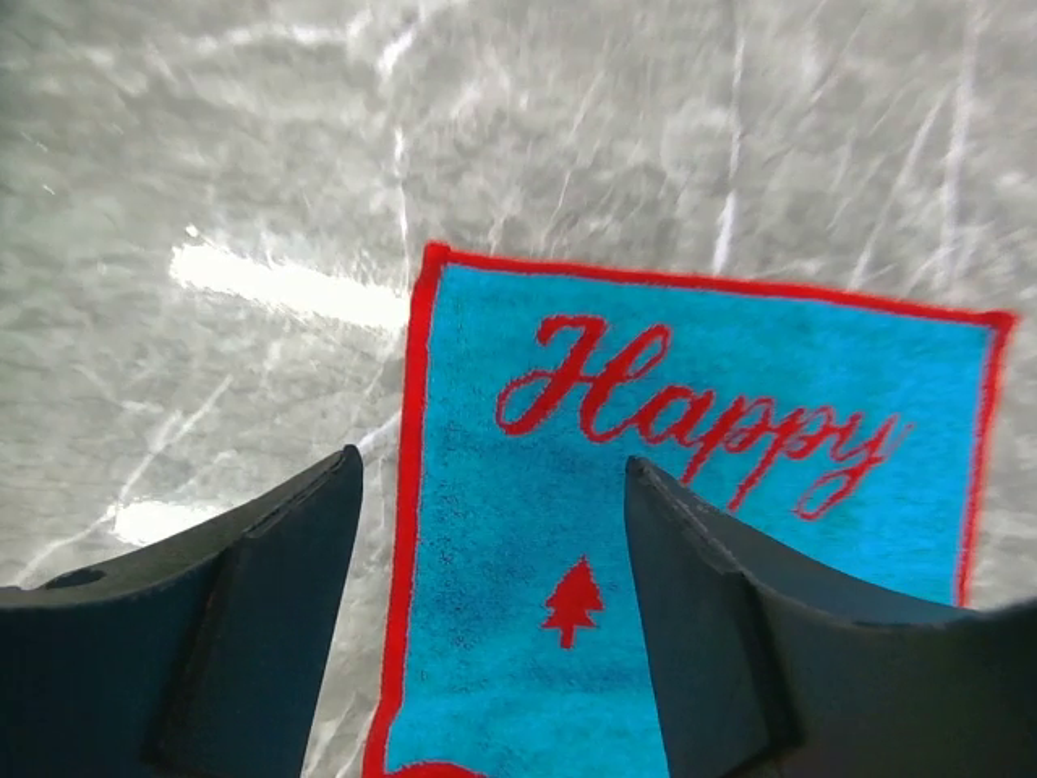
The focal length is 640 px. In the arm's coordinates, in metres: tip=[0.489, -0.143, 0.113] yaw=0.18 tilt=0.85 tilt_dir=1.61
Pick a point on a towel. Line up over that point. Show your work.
Towel: pixel (827, 414)
Where the gripper would land: (463, 427)
Error right in the picture ≈ 0.150 m
Error up in the picture ≈ 0.005 m
Picture right, in the arm's axes = (cos(yaw), sin(yaw)) = (cos(0.18), sin(0.18)) = (0.984, 0.179)
Picture up, in the arm's axes = (-sin(yaw), cos(yaw)) = (-0.179, 0.984)
Move = error right · picture right + error up · picture up = 0.150 · (0.984, 0.179) + 0.005 · (-0.179, 0.984) = (0.147, 0.032) m
Goal = tip + move = (0.489, -0.143) + (0.147, 0.032) = (0.636, -0.111) m
Distance to move = √(0.147² + 0.032²) = 0.150 m
Lined up to begin with (within 0.02 m)? 0.150 ≥ 0.02, so no
